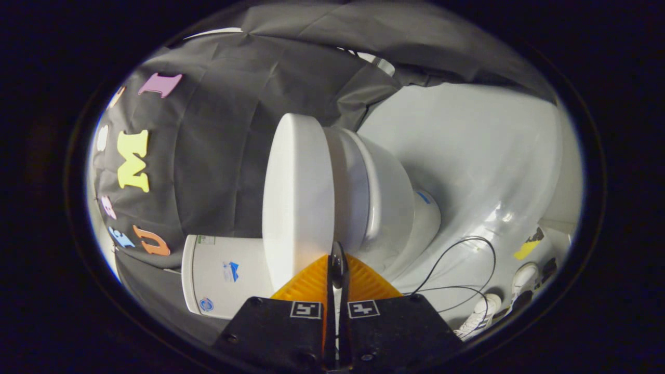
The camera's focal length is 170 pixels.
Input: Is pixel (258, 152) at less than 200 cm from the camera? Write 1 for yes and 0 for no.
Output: 1
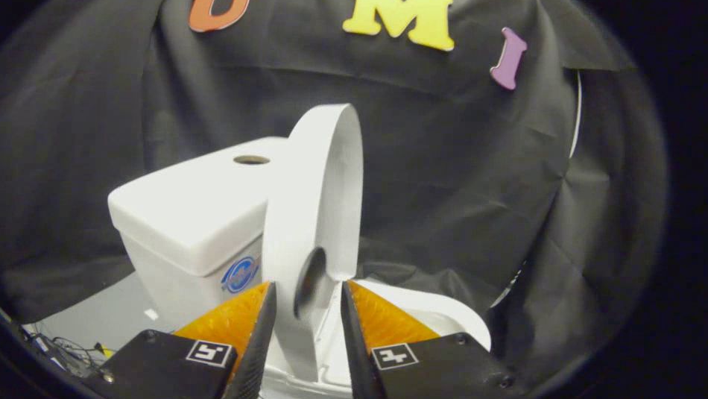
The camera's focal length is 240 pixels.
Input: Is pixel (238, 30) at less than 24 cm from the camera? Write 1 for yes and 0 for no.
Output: 0
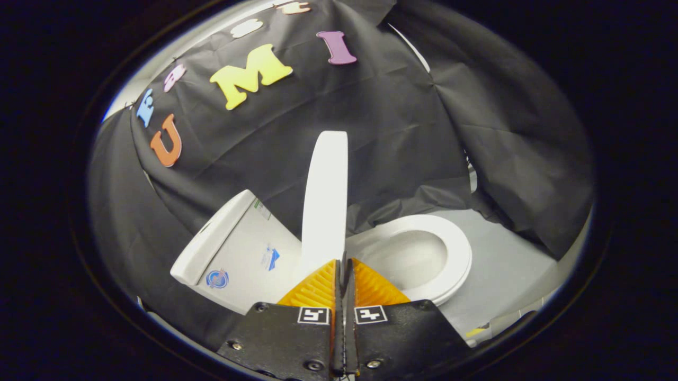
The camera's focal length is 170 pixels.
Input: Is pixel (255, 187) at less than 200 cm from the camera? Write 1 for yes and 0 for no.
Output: 1
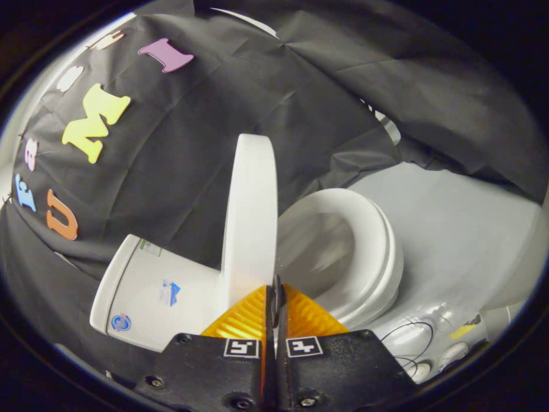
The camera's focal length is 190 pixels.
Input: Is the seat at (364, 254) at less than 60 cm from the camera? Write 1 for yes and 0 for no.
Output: 1
